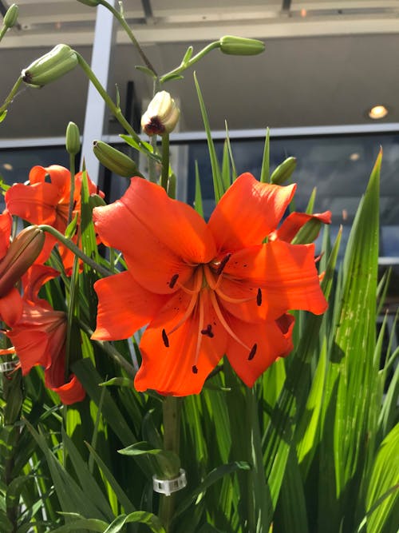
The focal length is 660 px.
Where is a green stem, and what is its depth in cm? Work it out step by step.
Location: (112, 105)
Endpoints: (74, 50), (156, 160)
Apparent span = √((156 - 74)² + (160 - 50)²) = 137 px
Actual span ≈ 9.4 cm
Distance = focal length · actual span / apparent span = 660 · 9.4 / 137 = 45.3 cm
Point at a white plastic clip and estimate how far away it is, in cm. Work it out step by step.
Location: (170, 483)
Endpoints: (153, 488), (186, 479)
Apparent span = √((186 - 153)² + (488 - 479)²) = 34 px
Actual span ≈ 2.1 cm
Distance = focal length · actual span / apparent span = 660 · 2.1 / 34 = 40.8 cm
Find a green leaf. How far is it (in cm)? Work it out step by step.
Location: (209, 483)
Endpoints: (173, 516), (243, 461)
Apparent span = √((243 - 173)² + (516 - 461)²) = 89 px
Actual span ≈ 5.8 cm
Distance = focal length · actual span / apparent span = 660 · 5.8 / 89 = 43.0 cm
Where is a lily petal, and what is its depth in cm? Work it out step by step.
Location: (154, 235)
Endpoints: (111, 204), (205, 262)
Apparent span = √((205 - 111)² + (262 - 204)²) = 110 px
Actual span ≈ 6.8 cm
Distance = focal length · actual span / apparent span = 660 · 6.8 / 110 = 40.8 cm
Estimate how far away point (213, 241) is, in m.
0.429
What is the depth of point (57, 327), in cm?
47.0
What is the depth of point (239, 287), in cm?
45.7
